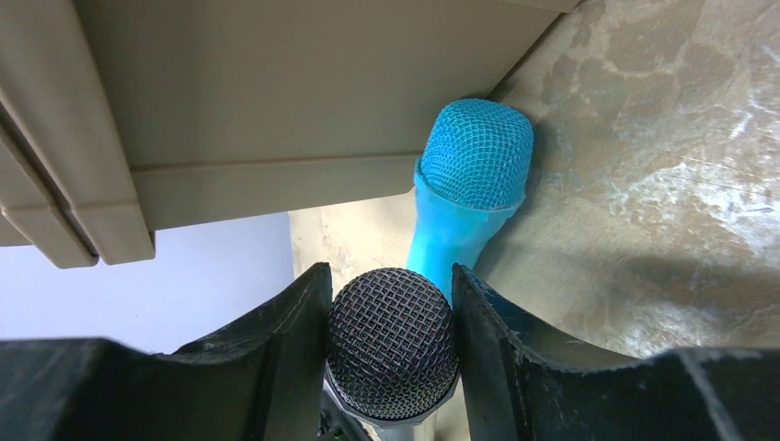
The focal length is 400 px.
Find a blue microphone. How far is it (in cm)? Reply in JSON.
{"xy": [472, 167], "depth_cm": 15.3}
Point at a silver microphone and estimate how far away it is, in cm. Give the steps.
Position in the image: (391, 367)
Opposite edges: (326, 354), (455, 354)
Apparent span = 455 - 326 = 129 px
Real span ≈ 3.9 cm
Distance = focal length · real span / apparent span = 400 · 3.9 / 129 = 12.1 cm
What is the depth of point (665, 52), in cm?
12.5
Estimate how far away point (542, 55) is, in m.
0.166
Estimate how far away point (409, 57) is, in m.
0.140
